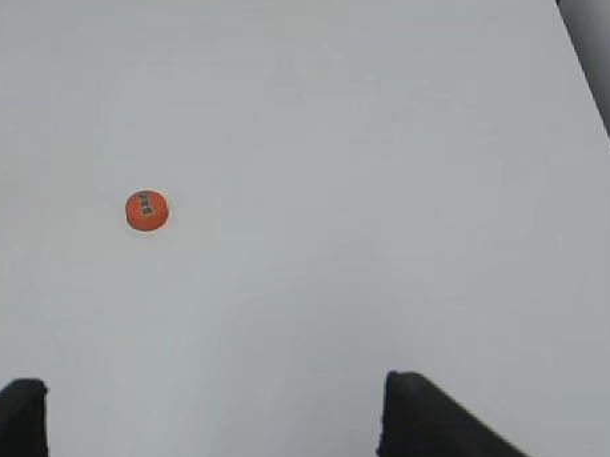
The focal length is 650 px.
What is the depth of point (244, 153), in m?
0.50
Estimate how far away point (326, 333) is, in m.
0.41
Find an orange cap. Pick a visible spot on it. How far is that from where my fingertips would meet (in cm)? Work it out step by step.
Where the fingertips would meet: pixel (217, 426), depth ≈ 12.1 cm
Orange cap: pixel (145, 207), depth ≈ 45.8 cm
Forward = object depth − fingertip depth = 45.8 − 12.1 = 33.7 cm
Right of the fingertips ≈ -5.4 cm
Down from the fingertips ≈ -8.3 cm
Total distance = √(forward² + right² + down²) = √(33.7² + (-5.4)² + (-8.3)²) = 35.1 cm
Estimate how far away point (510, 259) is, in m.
0.44
